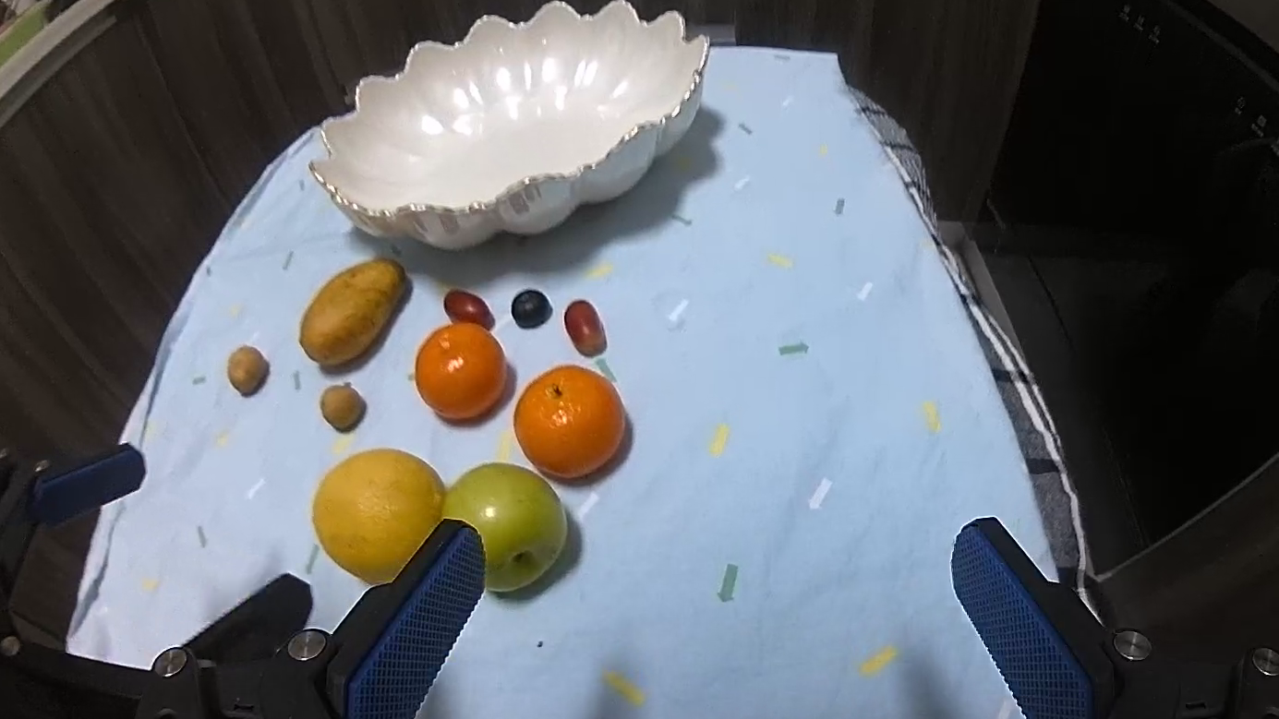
- To correct an aim that landed on the green apple when the small round tan-brown fruit at pixel [245, 365] was the target, which way in the image should it move, right or left?
= left
- Were the small round tan-brown fruit at pixel [245, 365] and the green apple swapped, would the camera then see the green apple to the right or left of the small round tan-brown fruit at pixel [245, 365]?
= left
- If a waterline drawn on the image rose steadily from its bottom edge, which of the green apple or the small round tan-brown fruit at pixel [245, 365] would it reach first?
= the green apple
- Cropping in from just one edge, from which edge, bottom or top, would the green apple survive longer than the small round tan-brown fruit at pixel [245, 365]?
= top
